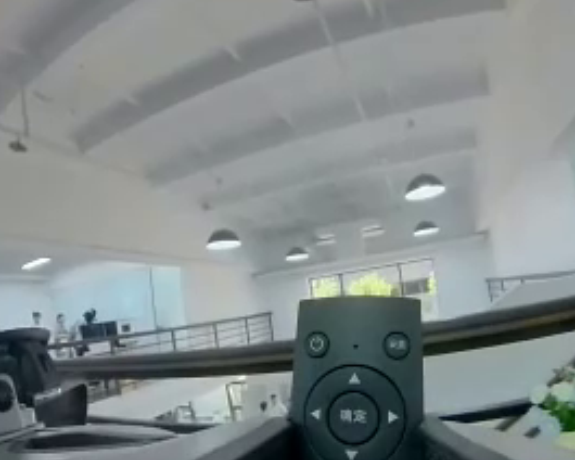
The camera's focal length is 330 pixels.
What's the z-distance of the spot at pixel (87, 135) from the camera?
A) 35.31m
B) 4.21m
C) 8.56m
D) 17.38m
B
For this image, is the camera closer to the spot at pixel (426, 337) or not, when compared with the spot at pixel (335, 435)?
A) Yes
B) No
B
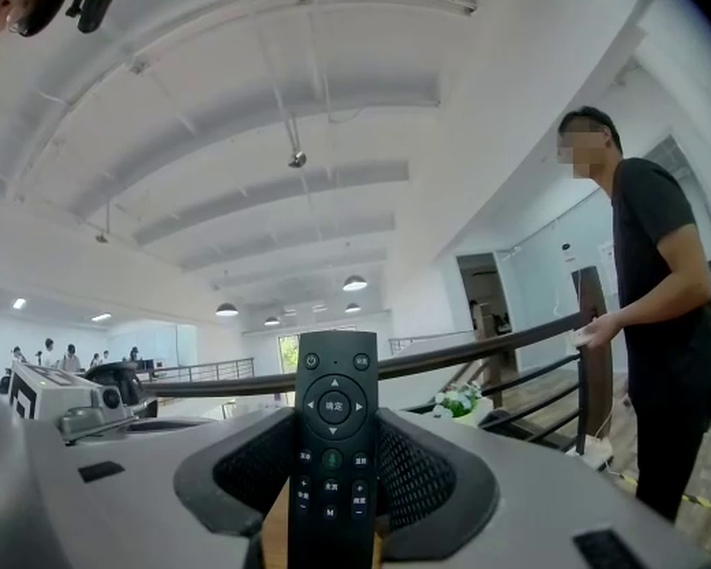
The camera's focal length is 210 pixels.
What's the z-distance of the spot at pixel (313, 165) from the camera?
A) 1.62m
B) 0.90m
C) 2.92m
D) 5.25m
C
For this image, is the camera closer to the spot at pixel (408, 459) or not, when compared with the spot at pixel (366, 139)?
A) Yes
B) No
A
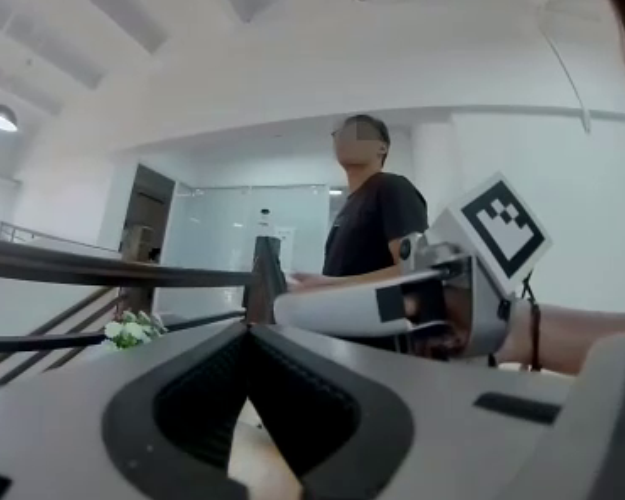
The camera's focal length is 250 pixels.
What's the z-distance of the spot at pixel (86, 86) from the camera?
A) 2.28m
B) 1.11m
A
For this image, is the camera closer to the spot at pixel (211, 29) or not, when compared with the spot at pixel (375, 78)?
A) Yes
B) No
B
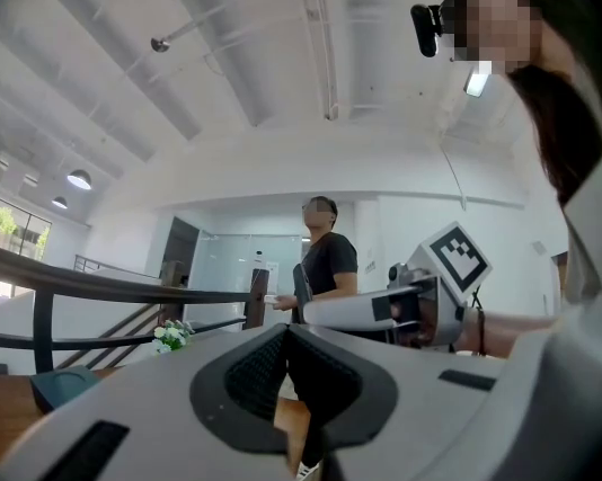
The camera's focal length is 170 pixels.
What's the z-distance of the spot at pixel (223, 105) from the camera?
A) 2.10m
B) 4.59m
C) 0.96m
A
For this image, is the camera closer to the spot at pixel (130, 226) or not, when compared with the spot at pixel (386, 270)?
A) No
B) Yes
A
